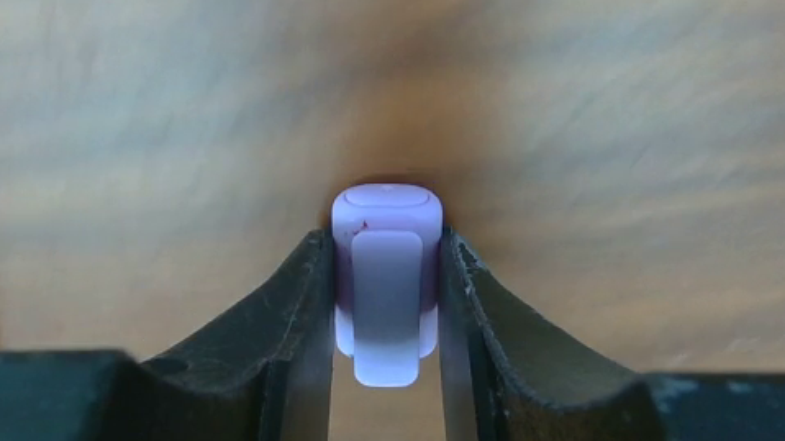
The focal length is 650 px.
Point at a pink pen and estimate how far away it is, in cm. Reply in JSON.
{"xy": [385, 223], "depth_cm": 13.6}
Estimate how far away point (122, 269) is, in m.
0.16
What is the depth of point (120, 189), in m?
0.15
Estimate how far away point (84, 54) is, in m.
0.13
